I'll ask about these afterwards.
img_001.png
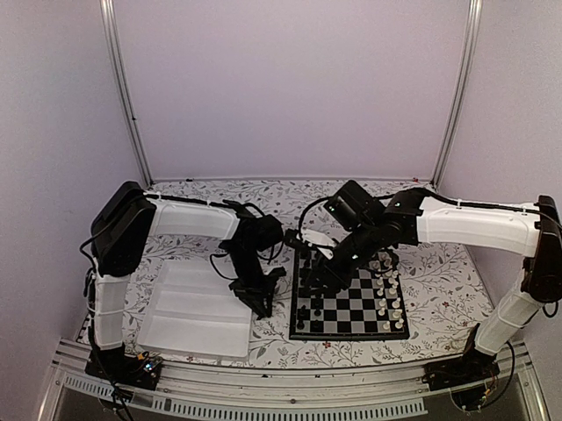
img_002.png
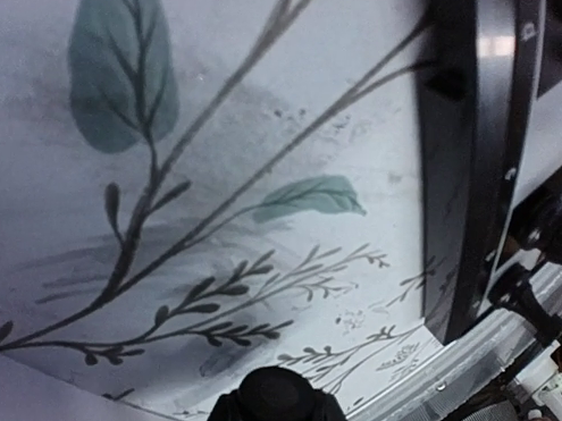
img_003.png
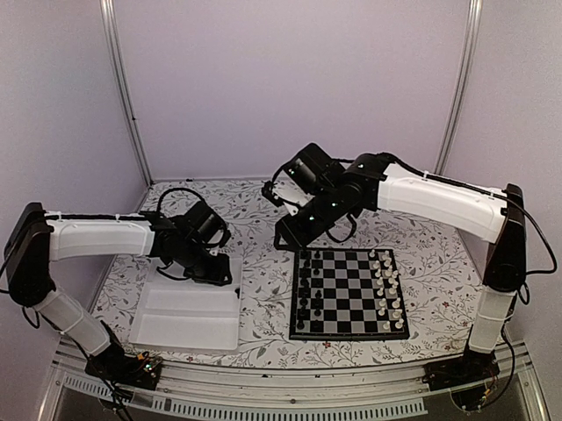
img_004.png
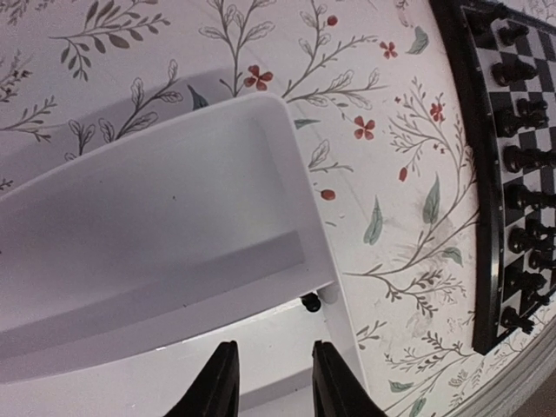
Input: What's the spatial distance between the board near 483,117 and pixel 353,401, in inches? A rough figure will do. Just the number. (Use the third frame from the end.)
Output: 7
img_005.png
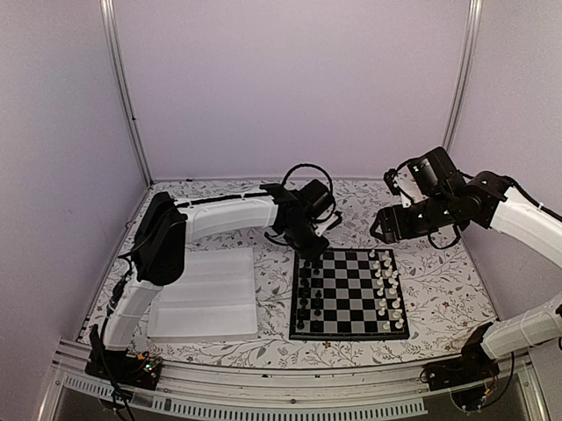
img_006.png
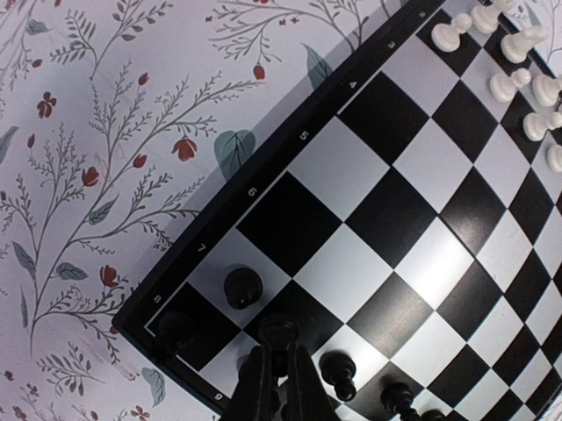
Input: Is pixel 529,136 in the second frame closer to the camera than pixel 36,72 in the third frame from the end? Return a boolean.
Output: True
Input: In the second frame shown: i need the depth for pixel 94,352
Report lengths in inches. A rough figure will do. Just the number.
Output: 3
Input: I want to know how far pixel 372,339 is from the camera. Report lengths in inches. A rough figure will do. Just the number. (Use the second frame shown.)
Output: 5
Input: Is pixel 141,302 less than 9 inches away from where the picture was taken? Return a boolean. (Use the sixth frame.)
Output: True
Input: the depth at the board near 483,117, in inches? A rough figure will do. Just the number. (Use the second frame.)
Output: 2
